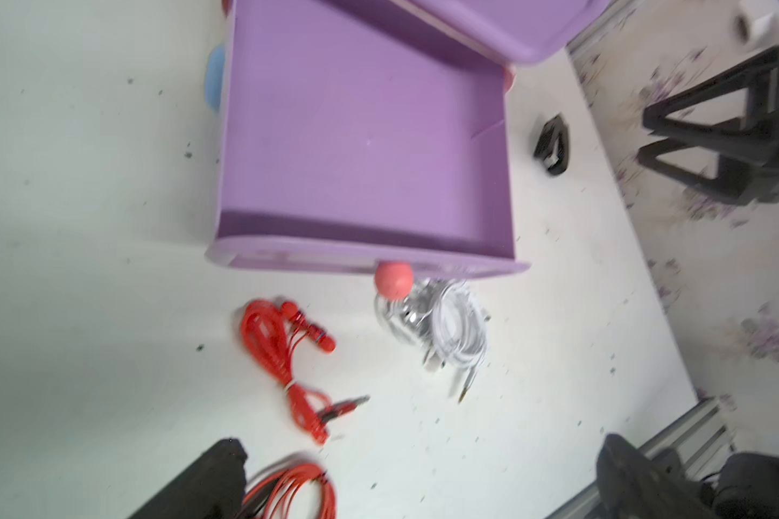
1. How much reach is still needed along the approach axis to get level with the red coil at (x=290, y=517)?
Approximately 67 mm.
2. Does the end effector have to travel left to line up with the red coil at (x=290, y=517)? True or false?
True.
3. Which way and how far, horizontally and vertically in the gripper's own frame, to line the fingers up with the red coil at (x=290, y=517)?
80 mm to the left; 151 mm down.
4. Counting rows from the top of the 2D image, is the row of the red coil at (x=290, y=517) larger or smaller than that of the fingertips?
Larger.
